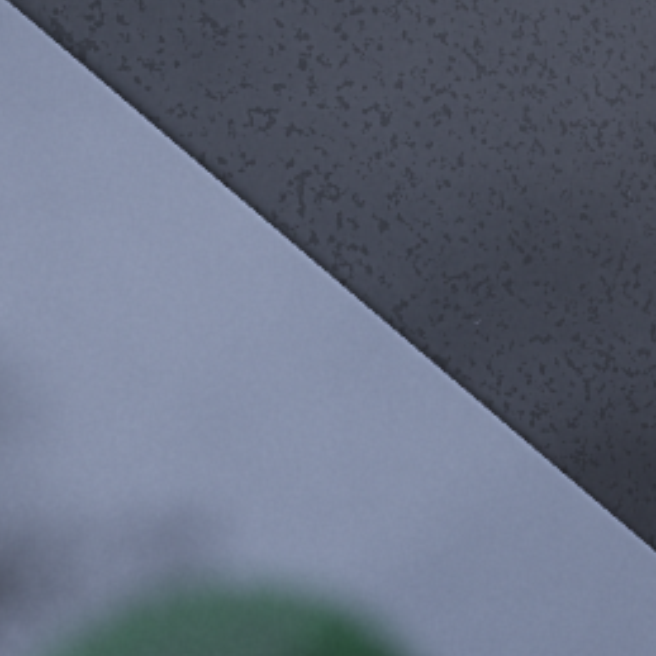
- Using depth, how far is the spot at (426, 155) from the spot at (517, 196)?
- Best guess: 2.8 centimeters.
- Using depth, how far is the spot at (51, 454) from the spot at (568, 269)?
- Best guess: 13.9 centimeters.
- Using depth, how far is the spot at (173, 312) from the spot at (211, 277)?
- Best guess: 1.2 centimeters.
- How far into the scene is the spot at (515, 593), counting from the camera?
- Its depth is about 22.6 centimeters.
